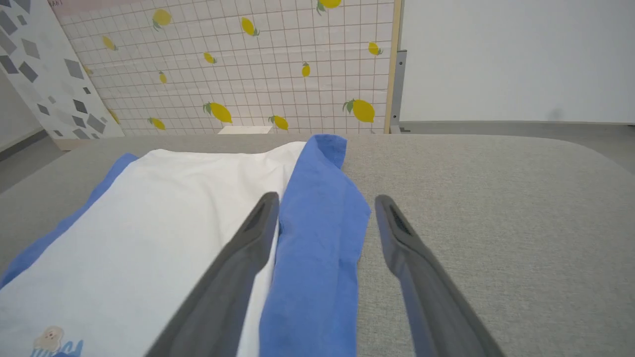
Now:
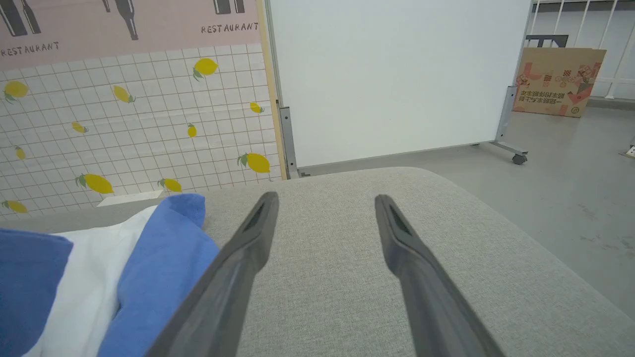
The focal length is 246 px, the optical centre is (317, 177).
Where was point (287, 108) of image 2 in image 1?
[405, 52]
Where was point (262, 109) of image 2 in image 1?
[380, 51]
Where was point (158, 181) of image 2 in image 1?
[269, 117]
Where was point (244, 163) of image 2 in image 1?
[349, 110]
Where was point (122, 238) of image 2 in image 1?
[273, 168]
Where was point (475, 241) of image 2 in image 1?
out of view
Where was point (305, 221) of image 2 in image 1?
[449, 185]
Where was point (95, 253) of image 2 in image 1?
[247, 176]
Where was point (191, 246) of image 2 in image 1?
[340, 189]
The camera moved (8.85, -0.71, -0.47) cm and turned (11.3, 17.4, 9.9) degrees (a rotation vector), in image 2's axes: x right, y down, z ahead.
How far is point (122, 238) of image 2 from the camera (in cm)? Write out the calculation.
In image 1: (273, 168)
Lens distortion: small
Corrected for the turn = (273, 168) rotated by (-11.3, -17.4, -9.9) degrees = (191, 235)
Parallax in x = 191 − 122 = 69 px
Pixels from centre = 191 − 317 = -126 px
Depth = (focal length × move right − pixels from centre × move ahead) / parallax = (246 × 8.85 − (-126) × (-0.47)) / 69 = (2177.1 − 59.22) / 69 = 2117.88 / 69 = 30.7 cm
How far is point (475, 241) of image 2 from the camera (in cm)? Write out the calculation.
In image 1: out of view, so can't triangulate
Depth ≈ 29.8 cm
